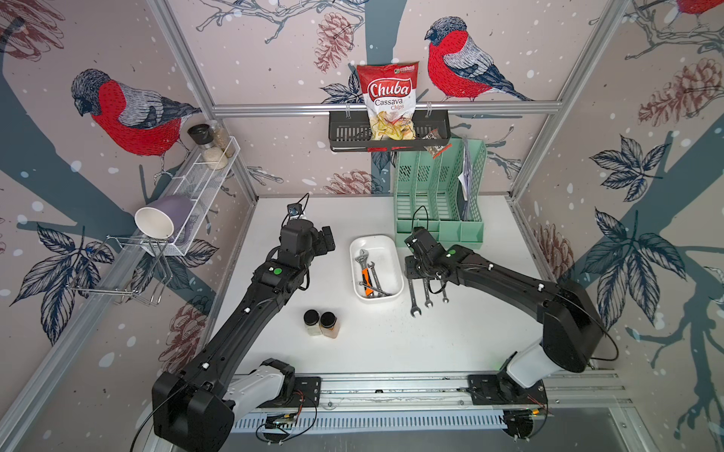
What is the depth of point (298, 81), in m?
0.910
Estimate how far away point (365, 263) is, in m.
1.001
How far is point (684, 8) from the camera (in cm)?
58.7
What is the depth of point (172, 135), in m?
0.798
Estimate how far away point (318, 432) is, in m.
0.700
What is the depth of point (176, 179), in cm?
78.1
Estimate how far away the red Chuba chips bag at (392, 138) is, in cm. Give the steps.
Opposite edges: (370, 139), (414, 138)
True size ≈ 14.4 cm
Size in the image = √((414 - 370)² + (139 - 138)²) = 44 px
Focal length ≈ 270 px
Distance from the camera = focal length · true size / size in the image = 270 · 14.4 / 44 = 88.4 cm
